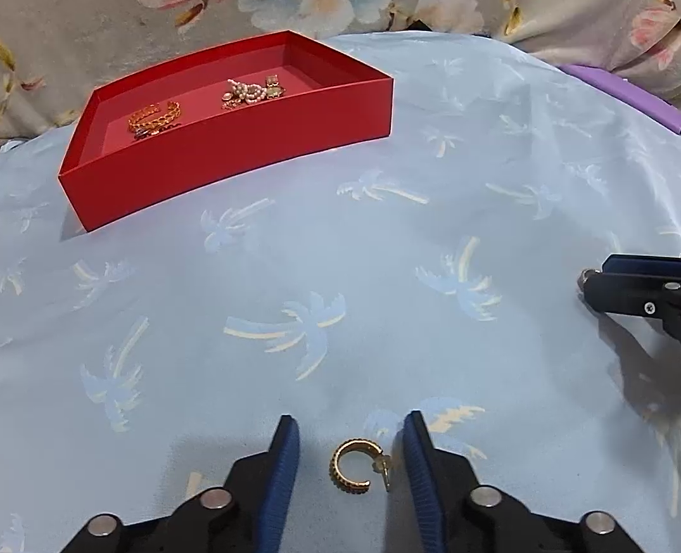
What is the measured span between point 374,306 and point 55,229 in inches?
9.83

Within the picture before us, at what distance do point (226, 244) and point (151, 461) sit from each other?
0.388 ft

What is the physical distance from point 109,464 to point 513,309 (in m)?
0.175

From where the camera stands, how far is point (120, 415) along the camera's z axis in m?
0.128

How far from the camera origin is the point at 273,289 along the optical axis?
0.570ft

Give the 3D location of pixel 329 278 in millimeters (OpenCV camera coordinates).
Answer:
(-5, 1, 177)

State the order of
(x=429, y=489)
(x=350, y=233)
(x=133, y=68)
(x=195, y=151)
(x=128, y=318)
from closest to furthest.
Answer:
1. (x=429, y=489)
2. (x=128, y=318)
3. (x=350, y=233)
4. (x=195, y=151)
5. (x=133, y=68)

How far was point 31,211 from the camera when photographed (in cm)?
27.0

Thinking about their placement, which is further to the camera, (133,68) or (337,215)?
(133,68)

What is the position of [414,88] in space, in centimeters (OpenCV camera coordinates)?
(7.6, -19.9, 37.2)

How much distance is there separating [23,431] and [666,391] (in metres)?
0.283

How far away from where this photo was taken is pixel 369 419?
125mm

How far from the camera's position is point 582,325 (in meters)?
0.148

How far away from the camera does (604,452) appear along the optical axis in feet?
0.346

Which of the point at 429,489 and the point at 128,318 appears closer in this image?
the point at 429,489

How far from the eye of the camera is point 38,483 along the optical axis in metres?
0.104

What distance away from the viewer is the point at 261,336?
0.154 meters

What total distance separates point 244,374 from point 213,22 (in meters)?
0.531

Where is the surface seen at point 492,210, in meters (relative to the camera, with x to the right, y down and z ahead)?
(0.088, -0.040, 0.213)

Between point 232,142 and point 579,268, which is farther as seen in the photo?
point 232,142

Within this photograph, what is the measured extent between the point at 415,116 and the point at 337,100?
100 millimetres

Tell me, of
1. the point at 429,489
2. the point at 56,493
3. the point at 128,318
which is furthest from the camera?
the point at 128,318

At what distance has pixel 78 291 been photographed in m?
0.184
